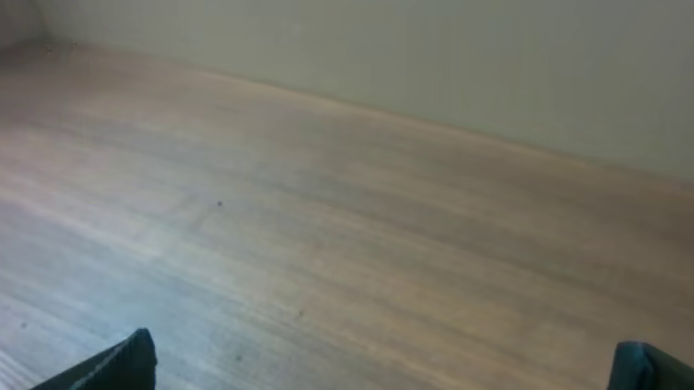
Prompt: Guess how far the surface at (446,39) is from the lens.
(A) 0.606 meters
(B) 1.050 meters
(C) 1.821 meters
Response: A

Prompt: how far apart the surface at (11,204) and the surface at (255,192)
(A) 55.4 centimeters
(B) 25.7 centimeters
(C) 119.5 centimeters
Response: B

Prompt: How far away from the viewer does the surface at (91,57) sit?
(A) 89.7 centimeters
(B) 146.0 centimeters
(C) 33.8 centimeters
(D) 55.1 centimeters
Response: A

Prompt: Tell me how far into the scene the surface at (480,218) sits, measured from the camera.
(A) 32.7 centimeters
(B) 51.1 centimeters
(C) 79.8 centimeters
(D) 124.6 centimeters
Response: B

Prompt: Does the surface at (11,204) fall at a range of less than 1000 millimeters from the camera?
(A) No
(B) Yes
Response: B

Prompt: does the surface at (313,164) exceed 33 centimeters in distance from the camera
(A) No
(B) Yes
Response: B

